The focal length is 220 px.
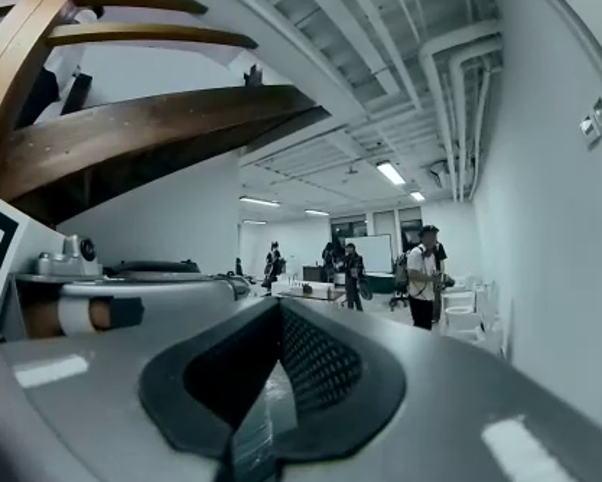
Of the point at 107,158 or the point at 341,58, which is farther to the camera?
the point at 341,58

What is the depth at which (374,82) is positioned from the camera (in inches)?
55.61

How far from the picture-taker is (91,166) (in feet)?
1.465

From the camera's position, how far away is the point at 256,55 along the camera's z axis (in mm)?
923

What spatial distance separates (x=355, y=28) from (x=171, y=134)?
100.3cm

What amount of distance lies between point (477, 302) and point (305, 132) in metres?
2.964

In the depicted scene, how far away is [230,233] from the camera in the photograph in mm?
2246

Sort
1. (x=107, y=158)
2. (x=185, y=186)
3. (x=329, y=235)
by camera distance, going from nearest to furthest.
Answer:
(x=107, y=158) < (x=185, y=186) < (x=329, y=235)

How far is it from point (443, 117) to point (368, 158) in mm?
1273

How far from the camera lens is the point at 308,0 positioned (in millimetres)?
738

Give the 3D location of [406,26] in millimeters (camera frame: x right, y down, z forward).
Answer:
(700, -1273, 880)

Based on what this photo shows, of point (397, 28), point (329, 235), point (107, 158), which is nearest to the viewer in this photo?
point (107, 158)

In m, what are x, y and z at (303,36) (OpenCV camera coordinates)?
(0.039, -1.192, 0.941)

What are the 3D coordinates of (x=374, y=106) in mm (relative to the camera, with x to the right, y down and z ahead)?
(619, -1060, 1506)

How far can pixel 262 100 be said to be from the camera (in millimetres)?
974

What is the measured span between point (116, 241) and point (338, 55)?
84.03 inches

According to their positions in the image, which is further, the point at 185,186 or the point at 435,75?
the point at 185,186

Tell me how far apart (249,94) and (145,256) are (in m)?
1.459

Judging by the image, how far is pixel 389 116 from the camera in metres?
1.502

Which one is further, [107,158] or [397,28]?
[397,28]

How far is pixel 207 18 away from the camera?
0.629 m

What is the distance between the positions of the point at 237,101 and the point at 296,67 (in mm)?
514

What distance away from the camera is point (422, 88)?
1370 mm
